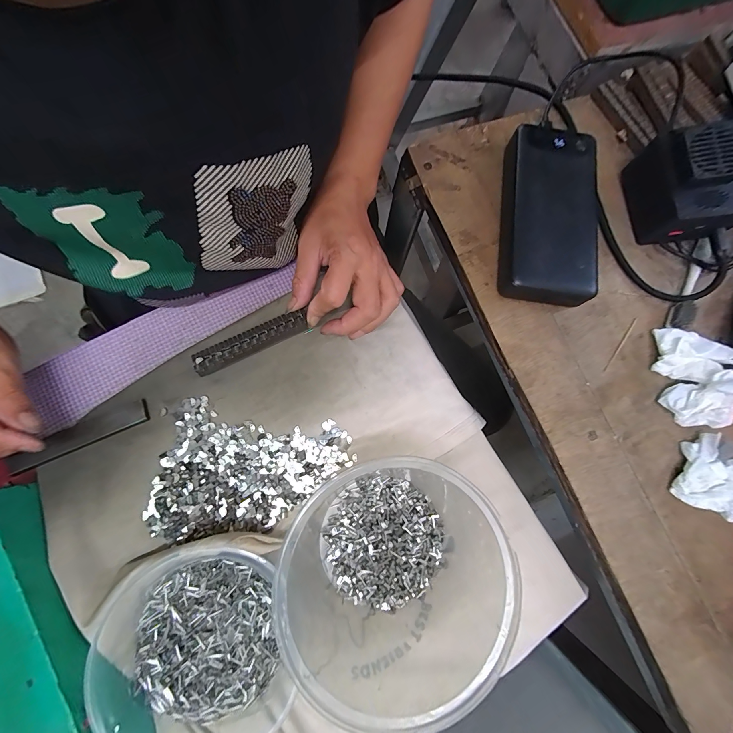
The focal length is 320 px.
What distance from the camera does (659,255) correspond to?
28.8 centimetres

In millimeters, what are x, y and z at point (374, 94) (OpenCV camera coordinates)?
(6, -224, 264)

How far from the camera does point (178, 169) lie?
0.582ft

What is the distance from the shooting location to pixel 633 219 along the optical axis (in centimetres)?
29.8

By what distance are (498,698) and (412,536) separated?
13.14 inches

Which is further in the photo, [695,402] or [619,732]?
[619,732]

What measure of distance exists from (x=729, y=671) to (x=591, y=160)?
15.79 inches

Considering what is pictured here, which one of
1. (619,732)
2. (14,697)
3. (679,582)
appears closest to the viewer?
(14,697)

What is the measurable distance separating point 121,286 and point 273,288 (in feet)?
0.367

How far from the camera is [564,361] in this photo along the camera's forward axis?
0.263m

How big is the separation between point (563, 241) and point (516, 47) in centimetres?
91.3

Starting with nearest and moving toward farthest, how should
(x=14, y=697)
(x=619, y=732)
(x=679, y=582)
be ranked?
1. (x=14, y=697)
2. (x=679, y=582)
3. (x=619, y=732)

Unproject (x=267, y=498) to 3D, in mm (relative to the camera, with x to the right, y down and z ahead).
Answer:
(-76, 102, 247)

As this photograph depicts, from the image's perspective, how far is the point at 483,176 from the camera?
0.972 ft

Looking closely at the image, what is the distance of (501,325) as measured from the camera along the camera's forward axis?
0.876ft

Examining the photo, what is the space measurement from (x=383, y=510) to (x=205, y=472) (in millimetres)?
142

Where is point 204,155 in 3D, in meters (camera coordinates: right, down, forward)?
(-0.089, -0.116, 0.177)

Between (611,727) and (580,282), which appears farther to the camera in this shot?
(611,727)

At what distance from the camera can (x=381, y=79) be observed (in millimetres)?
263

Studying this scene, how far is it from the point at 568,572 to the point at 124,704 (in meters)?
0.327

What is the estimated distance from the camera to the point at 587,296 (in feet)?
0.845

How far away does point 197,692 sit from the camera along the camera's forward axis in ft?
0.680

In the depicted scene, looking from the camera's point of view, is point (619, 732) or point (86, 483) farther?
point (619, 732)
